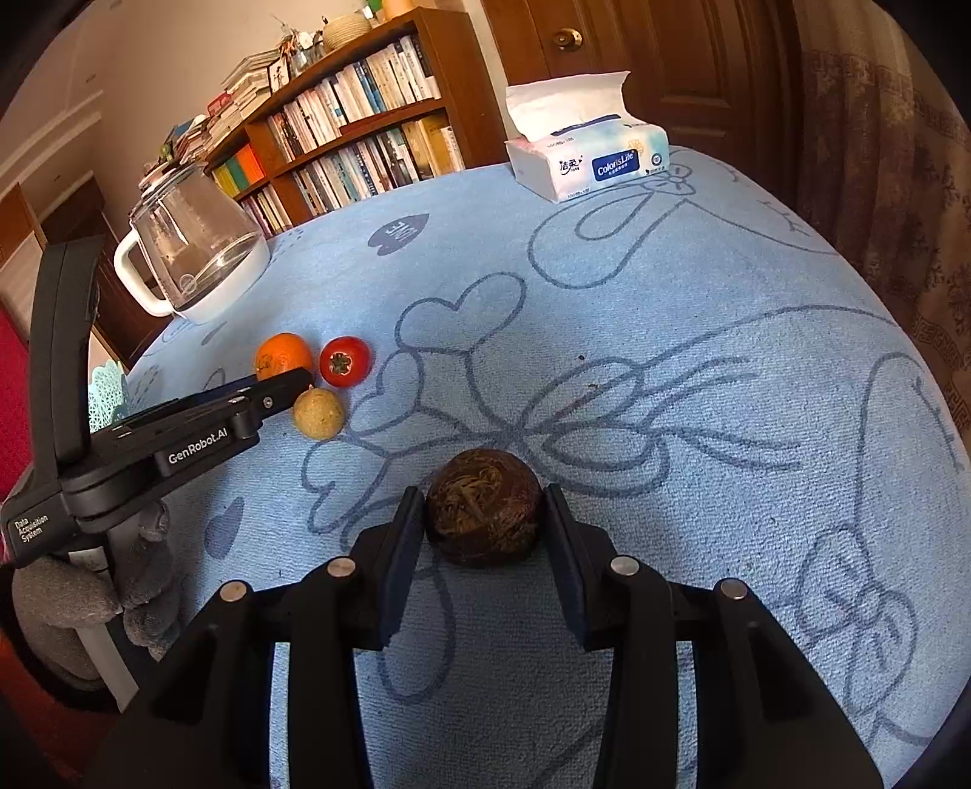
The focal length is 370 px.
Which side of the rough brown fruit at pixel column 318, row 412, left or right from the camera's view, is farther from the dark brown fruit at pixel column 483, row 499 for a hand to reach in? left
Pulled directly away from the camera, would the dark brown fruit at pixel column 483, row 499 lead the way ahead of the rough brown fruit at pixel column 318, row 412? no
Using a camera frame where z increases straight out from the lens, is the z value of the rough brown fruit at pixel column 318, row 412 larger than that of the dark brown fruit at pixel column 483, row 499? yes
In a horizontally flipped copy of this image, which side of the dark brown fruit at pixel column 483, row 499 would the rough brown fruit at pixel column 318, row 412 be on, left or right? right
